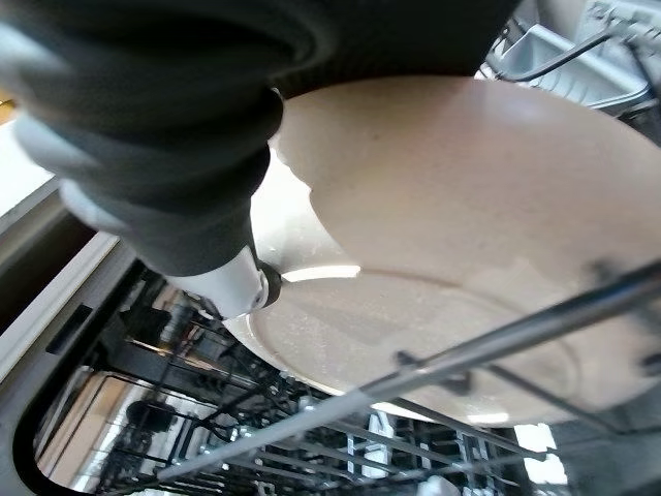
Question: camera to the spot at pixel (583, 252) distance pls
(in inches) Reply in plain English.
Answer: The camera sees the spot at pixel (583, 252) at a depth of 3.7 in.

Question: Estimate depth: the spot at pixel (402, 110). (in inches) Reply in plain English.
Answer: Relative to the camera, the spot at pixel (402, 110) sits at a depth of 3.5 in.

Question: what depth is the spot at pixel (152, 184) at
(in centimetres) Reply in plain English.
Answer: Relative to the camera, the spot at pixel (152, 184) sits at a depth of 5.9 cm.

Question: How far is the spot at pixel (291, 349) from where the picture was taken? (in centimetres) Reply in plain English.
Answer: From the lens, the spot at pixel (291, 349) is about 19.7 cm away.

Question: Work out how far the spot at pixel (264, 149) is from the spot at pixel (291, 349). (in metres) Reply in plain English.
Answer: The real-world distance between the spot at pixel (264, 149) and the spot at pixel (291, 349) is approximately 0.146 m.

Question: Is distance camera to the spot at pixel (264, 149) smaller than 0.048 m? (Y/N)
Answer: N

